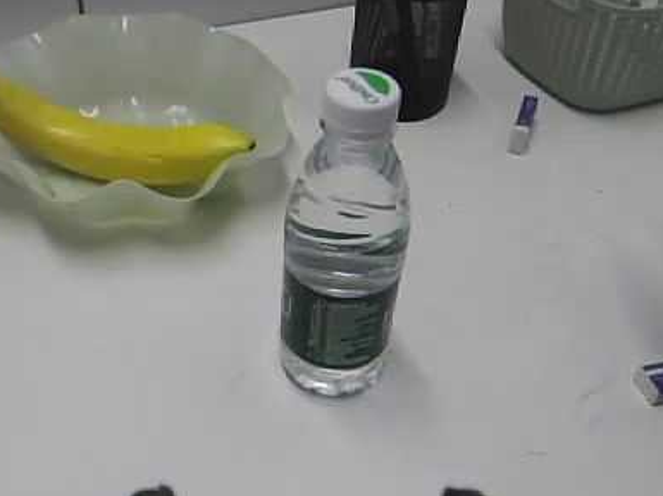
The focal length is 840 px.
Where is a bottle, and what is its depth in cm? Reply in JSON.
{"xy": [348, 202], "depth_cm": 36.6}
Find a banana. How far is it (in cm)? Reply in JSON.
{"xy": [104, 150], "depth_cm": 54.0}
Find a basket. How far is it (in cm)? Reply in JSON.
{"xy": [608, 42], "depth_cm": 59.8}
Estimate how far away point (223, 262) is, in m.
0.52
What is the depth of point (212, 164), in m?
0.53
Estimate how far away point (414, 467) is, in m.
0.42
